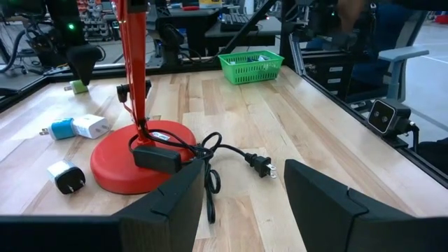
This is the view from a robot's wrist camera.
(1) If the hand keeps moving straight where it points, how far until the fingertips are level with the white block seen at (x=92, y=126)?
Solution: Around 259 millimetres
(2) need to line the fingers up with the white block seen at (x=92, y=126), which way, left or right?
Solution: Left
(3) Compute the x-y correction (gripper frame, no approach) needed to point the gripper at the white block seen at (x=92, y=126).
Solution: 236 millimetres left; 71 millimetres down
